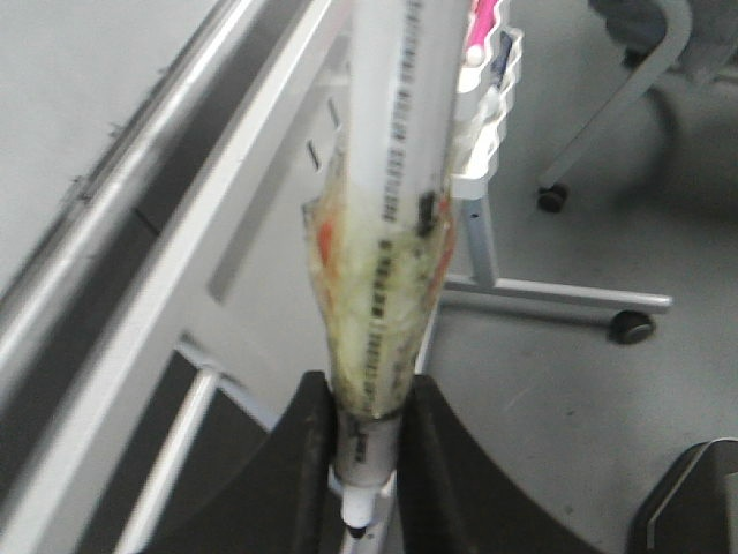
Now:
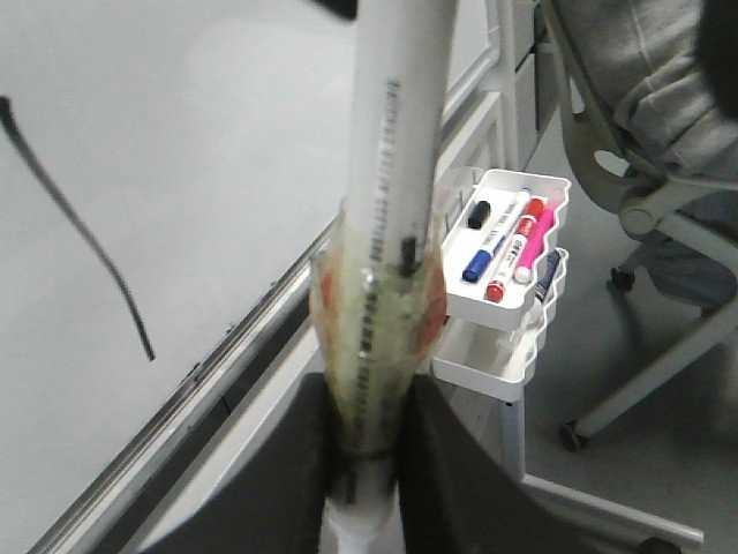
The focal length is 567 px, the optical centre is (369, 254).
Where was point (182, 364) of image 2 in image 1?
[55, 179]
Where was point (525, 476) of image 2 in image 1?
[498, 281]
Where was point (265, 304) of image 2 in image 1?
[157, 98]
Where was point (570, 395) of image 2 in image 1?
[534, 198]
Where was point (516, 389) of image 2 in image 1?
[479, 186]
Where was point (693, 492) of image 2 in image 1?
[658, 265]
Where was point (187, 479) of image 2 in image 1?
[113, 318]
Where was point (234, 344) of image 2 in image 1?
[125, 151]
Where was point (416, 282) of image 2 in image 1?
moved
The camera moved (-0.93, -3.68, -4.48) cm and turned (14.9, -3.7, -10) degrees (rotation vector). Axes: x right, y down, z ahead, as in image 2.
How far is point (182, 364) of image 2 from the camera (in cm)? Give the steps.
Match in image 1: (55, 179)
Lens distortion: small
With the camera's turn undone = (55, 179) rotated by (-14.9, 3.7, 10) degrees = (109, 278)
Disparity in y = 278 - 364 = -86 px
Pixels from centre = 278 - 254 = 24 px
Depth = (focal length * move down - pixels from centre * move ahead) / disparity = (567 * (-3.68) - 24 * (-4.48)) / (-86) = (-2086.56 - (-107.52)) / (-86) = -1979.04 / (-86) = 23.0 cm
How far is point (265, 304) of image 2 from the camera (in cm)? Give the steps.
Match in image 1: (157, 98)
Lens distortion: small
With the camera's turn undone = (157, 98) rotated by (-14.9, 3.7, 10) degrees = (222, 221)
Disparity in y = 221 - 304 = -83 px
Pixels from centre = 221 - 254 = -33 px
Depth = (focal length * move down - pixels from centre * move ahead) / disparity = (567 * (-3.68) - (-33) * (-4.48)) / (-83) = (-2086.56 - 147.84) / (-83) = -2234.4 / (-83) = 26.9 cm
